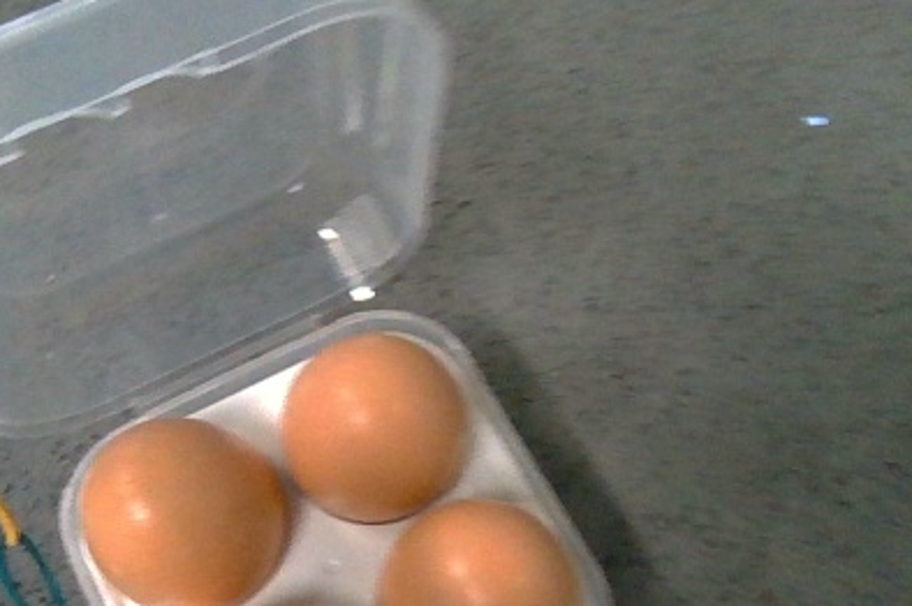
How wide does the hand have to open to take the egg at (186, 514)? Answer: Just about 4.3 cm.
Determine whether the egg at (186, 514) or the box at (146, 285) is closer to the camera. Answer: The egg is in front.
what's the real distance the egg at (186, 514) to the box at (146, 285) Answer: I'd say 5.8 cm.
